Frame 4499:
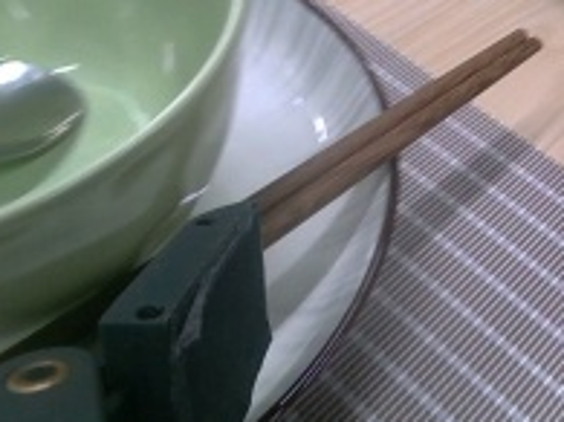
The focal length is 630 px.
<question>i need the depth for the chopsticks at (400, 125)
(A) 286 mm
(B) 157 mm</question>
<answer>(B)</answer>
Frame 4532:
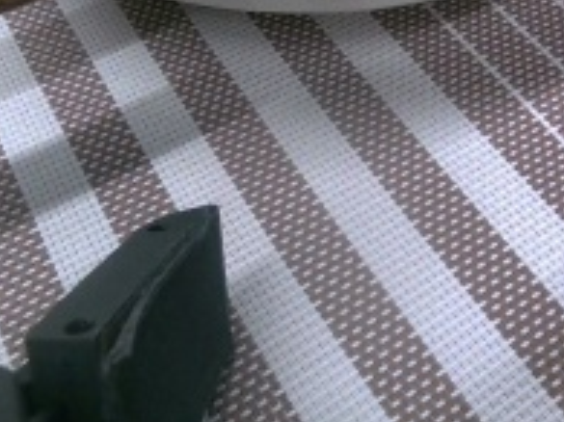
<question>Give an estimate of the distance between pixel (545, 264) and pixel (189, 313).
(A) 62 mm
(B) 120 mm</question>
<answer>(A)</answer>
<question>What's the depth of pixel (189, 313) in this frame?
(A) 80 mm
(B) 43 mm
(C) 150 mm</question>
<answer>(A)</answer>
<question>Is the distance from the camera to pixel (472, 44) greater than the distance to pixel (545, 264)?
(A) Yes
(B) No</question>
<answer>(A)</answer>
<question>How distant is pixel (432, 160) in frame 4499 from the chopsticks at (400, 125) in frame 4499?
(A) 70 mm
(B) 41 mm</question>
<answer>(B)</answer>
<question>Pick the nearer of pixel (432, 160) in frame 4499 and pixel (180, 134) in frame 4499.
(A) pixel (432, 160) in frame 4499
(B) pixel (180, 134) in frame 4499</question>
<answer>(B)</answer>
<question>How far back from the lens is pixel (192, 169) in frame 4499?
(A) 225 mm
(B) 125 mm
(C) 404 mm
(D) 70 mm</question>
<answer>(B)</answer>
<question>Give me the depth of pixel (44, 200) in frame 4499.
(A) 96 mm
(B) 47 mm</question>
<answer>(A)</answer>
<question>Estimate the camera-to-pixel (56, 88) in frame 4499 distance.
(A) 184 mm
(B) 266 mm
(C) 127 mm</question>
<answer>(A)</answer>
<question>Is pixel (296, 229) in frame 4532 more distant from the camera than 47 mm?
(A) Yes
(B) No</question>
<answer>(A)</answer>
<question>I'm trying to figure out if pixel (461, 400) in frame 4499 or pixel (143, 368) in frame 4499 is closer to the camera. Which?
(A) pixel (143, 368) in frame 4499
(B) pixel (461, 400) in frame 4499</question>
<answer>(A)</answer>
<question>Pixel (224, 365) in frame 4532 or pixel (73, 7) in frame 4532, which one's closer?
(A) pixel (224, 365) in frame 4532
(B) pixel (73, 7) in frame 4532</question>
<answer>(A)</answer>
